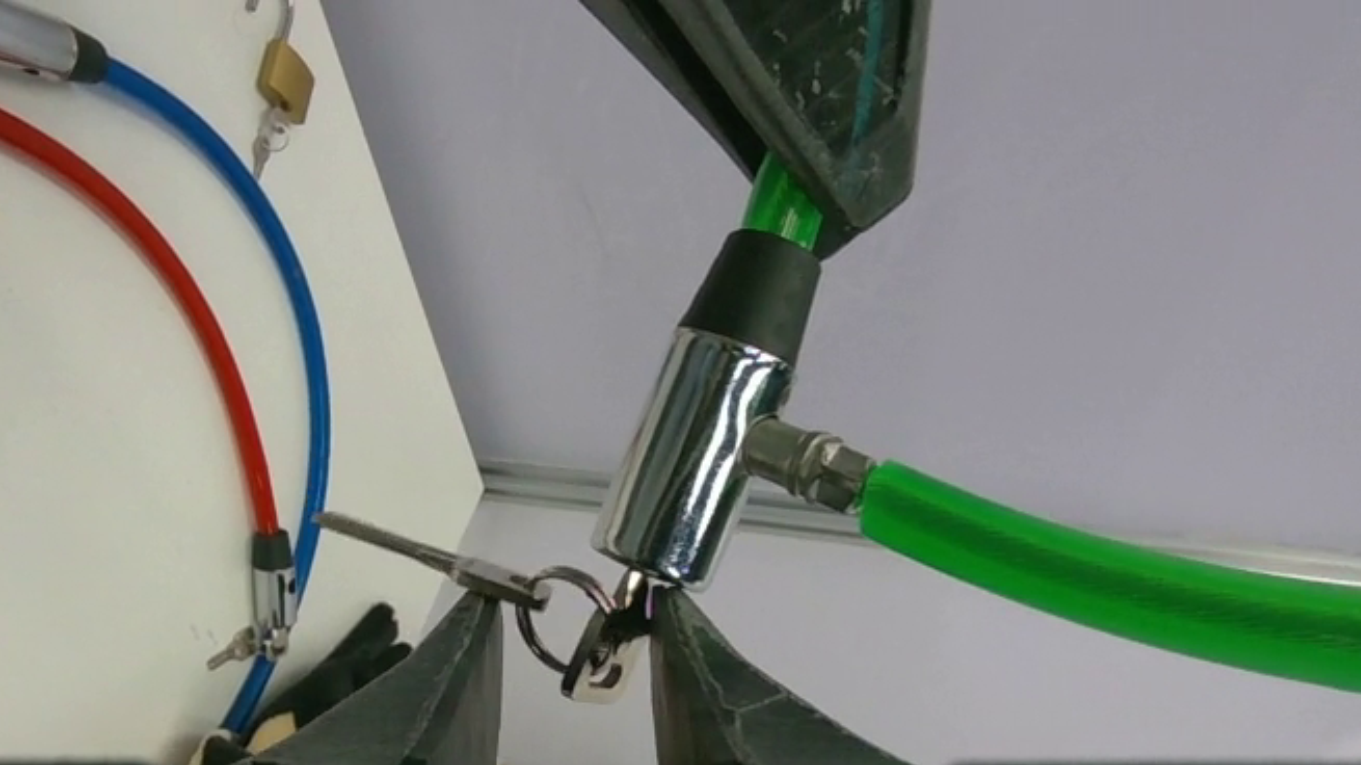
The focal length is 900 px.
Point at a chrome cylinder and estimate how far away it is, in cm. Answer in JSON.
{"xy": [678, 489], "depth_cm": 14.1}
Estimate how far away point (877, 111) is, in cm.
13.8
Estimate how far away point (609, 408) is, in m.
0.820
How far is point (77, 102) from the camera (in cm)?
39.7
